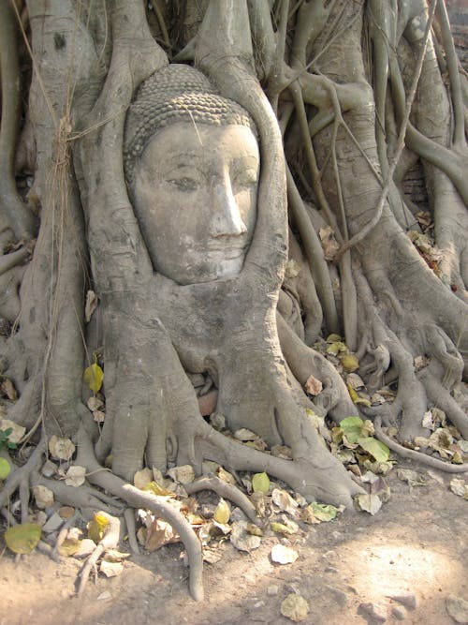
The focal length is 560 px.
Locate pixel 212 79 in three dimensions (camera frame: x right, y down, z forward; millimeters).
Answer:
(-116, -1283, 3084)

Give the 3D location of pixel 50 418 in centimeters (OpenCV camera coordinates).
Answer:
(-90, 52, 274)

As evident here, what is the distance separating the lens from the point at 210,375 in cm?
293

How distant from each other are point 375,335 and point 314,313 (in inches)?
16.6

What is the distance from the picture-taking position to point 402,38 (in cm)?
448

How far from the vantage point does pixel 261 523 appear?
244cm

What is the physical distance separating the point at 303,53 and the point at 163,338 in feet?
7.79

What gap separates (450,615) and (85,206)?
2457 millimetres

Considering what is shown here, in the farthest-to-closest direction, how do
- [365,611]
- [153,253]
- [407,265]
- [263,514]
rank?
[407,265], [153,253], [263,514], [365,611]

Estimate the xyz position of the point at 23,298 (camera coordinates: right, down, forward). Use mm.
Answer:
(-1167, -78, 3111)

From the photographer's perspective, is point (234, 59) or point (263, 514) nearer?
point (263, 514)

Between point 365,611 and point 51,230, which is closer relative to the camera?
point 365,611

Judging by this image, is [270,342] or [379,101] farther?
[379,101]

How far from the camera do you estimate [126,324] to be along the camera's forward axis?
106 inches

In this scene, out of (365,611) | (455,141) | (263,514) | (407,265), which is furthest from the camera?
(455,141)

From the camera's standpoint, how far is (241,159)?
2.90 metres

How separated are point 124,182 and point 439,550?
2.23 meters

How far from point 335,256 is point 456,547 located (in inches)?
80.7

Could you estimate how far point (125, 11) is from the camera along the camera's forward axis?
9.78 feet

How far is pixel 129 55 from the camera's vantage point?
9.57 feet

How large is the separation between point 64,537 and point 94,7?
267cm

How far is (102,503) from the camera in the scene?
2469mm

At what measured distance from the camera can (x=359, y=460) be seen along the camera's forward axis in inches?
117
